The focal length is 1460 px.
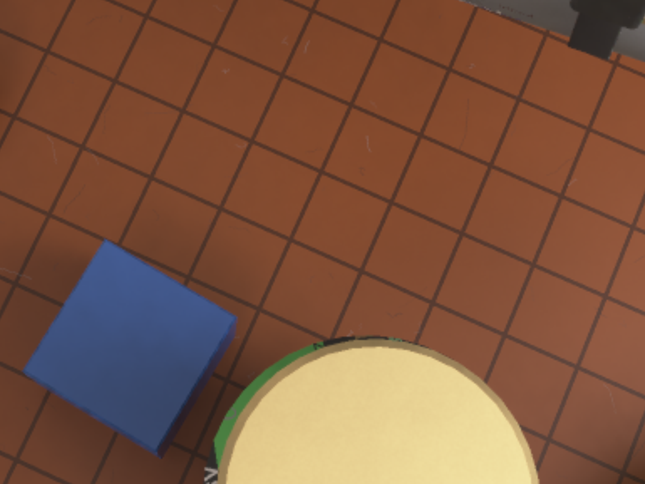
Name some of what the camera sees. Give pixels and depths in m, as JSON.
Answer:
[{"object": "block", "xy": [133, 349], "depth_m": 0.429}]

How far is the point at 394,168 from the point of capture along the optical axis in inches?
19.39

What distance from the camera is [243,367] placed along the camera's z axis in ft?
1.564

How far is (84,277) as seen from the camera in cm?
43.2

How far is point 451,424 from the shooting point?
0.325 m
